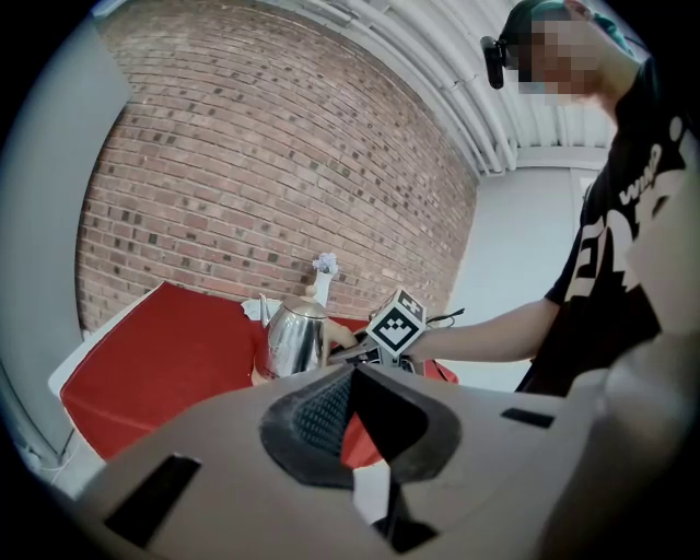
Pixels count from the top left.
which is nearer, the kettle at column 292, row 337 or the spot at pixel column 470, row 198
That would be the kettle at column 292, row 337.

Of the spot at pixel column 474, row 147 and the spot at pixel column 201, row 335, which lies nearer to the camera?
The spot at pixel column 201, row 335 is closer to the camera.

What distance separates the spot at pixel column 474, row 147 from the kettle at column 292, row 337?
About 205.6 cm apart.

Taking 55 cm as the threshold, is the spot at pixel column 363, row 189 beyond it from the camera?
yes

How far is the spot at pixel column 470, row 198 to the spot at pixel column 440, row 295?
Estimated: 112.4 cm.

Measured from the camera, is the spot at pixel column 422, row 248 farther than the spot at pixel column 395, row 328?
yes

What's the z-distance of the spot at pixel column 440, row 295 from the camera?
Roughly 150.1 cm from the viewpoint.

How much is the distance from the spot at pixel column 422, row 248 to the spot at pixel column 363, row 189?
It's about 65.7 cm.

